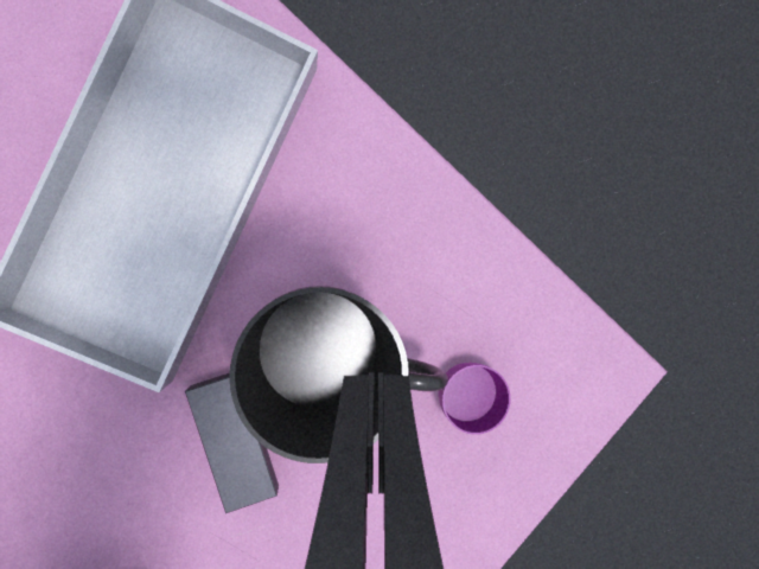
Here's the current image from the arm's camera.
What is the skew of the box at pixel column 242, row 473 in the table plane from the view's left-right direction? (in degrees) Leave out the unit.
73
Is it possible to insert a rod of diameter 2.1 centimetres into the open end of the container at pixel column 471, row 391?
yes
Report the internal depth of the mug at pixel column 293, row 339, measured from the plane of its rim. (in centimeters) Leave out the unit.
9.5
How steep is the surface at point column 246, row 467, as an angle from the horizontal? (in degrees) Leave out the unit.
0
